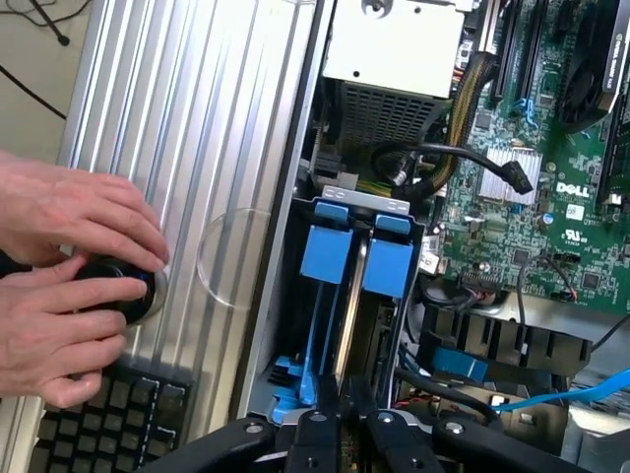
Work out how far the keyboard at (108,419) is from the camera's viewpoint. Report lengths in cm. 33.3
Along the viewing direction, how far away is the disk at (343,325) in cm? 20.6
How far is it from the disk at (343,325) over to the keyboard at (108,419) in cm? 25.6
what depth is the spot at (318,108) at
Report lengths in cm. 21.5
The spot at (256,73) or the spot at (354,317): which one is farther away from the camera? spot at (256,73)
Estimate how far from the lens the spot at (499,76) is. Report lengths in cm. 32.5
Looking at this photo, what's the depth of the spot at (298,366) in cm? 22.9
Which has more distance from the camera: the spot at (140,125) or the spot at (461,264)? spot at (140,125)
